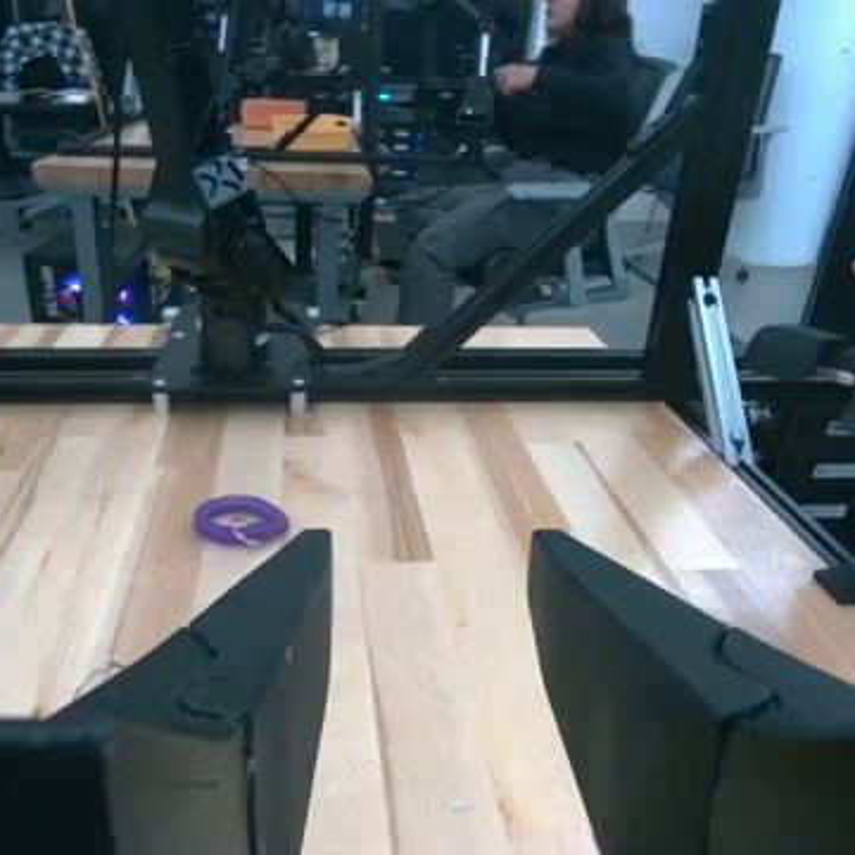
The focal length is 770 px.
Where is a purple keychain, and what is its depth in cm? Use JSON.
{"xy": [236, 521], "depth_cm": 46.8}
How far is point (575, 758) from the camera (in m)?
0.09
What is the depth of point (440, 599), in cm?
41.1
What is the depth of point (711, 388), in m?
0.58
